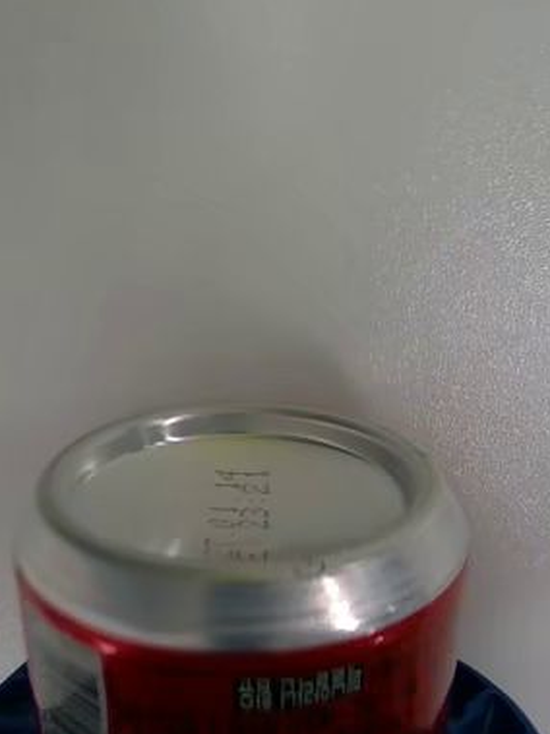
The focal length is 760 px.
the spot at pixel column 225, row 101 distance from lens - 115mm
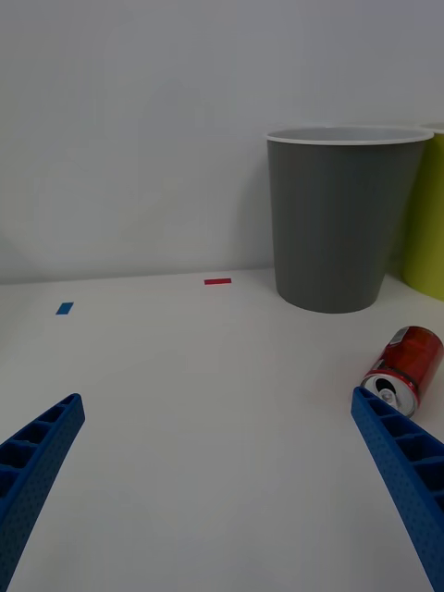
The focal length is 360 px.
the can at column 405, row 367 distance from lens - 338mm
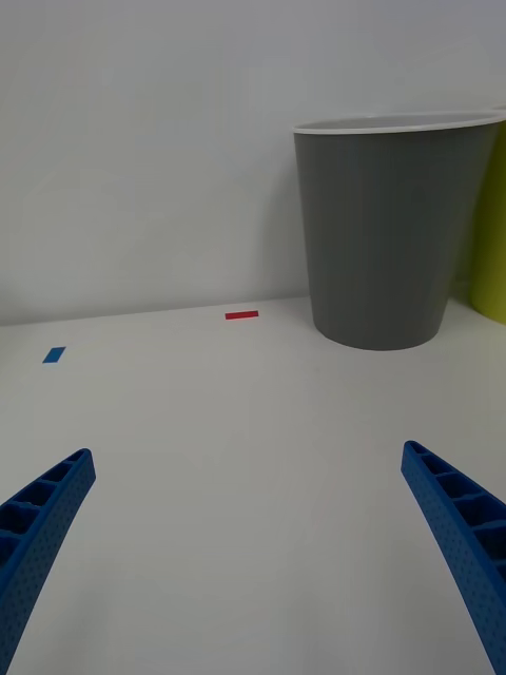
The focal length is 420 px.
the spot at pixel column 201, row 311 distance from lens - 600mm
